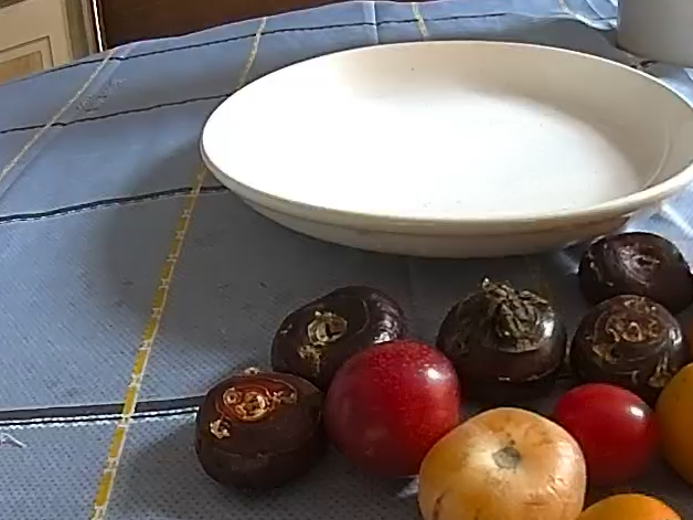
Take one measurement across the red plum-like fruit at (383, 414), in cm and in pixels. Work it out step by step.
True size: about 3.9 cm
Edges: (346, 459), (437, 350)
Size in pixels = sqrt((437 - 346)^2 + (459 - 350)^2) = 142 px
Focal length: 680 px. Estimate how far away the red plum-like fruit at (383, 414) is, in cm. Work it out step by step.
Distance = focal length * true size / size in pixels = 680 * 3.9 / 142 = 18.7 cm
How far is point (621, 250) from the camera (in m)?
0.239
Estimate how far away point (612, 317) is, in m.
0.207
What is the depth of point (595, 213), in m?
0.228
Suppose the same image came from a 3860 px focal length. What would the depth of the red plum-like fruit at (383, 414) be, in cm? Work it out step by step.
Distance = focal length * true size / size in pixels = 3860 * 3.9 / 142 = 106.0 cm
